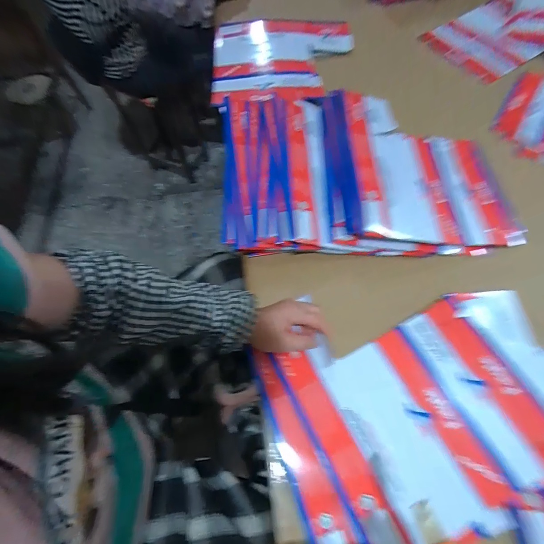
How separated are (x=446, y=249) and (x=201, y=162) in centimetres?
143.1

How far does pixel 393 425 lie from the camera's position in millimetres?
392

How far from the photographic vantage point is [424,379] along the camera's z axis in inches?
16.29

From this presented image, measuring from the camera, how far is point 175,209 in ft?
4.86

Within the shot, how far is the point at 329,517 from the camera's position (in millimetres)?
353

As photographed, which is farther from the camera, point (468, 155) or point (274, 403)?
point (468, 155)

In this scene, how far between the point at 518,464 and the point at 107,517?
1.621 ft

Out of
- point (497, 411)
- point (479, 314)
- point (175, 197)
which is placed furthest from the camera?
point (175, 197)

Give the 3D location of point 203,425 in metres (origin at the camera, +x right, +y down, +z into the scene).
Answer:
(-0.230, 0.515, 0.965)

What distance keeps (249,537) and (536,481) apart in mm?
369

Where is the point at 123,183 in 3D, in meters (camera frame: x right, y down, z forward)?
(-0.815, -0.485, 1.577)

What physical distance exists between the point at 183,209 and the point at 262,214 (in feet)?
3.60

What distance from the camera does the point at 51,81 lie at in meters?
1.87

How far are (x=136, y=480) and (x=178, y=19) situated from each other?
3.538 ft

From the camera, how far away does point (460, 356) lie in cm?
41.3

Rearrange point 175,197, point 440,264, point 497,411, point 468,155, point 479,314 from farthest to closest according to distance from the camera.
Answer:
point 175,197 → point 468,155 → point 440,264 → point 479,314 → point 497,411

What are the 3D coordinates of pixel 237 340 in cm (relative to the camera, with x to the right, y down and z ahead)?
(-4.6, 9.1, 38.0)

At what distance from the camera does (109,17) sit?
0.81 m

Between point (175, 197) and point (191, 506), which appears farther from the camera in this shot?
point (175, 197)

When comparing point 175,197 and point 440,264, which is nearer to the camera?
point 440,264

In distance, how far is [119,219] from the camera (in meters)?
1.49

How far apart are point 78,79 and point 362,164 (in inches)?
80.86

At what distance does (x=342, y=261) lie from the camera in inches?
19.79
